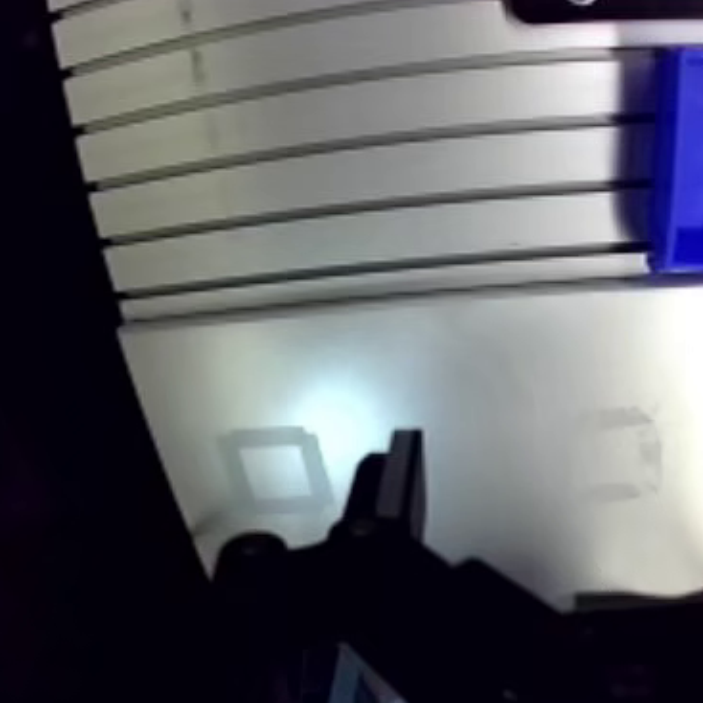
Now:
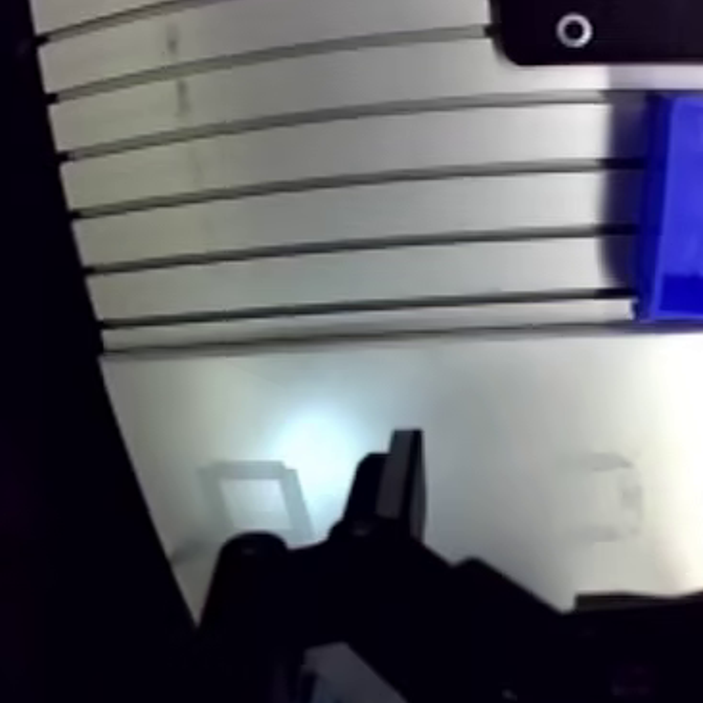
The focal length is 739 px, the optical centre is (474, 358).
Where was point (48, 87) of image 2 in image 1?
[63, 62]
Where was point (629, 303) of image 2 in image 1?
[644, 257]
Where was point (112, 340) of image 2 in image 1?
[130, 310]
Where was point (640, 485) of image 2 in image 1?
[659, 441]
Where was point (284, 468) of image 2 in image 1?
[304, 433]
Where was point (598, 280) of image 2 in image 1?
[613, 235]
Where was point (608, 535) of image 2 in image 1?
[627, 492]
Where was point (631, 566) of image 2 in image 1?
[652, 525]
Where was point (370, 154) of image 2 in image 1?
[384, 115]
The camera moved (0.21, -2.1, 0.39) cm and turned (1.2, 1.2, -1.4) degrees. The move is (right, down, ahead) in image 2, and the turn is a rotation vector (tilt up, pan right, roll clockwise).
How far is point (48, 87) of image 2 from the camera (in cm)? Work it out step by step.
Match in image 1: (63, 62)
Lens distortion: too large to triangulate
Depth by eye ≈ 48.4 cm
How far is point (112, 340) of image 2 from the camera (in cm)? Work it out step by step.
Match in image 1: (130, 310)
Lens distortion: too large to triangulate
Depth by eye ≈ 58.6 cm
